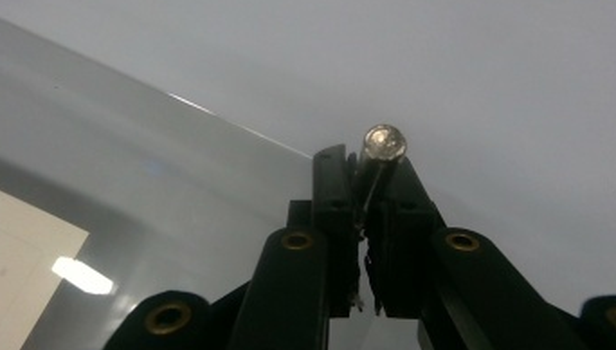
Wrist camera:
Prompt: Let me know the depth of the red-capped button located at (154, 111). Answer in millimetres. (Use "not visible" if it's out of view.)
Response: not visible

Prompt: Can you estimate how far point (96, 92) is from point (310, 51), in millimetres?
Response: 106 millimetres

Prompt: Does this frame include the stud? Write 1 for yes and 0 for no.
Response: 1

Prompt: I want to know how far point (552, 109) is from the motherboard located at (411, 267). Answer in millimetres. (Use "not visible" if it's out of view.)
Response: not visible

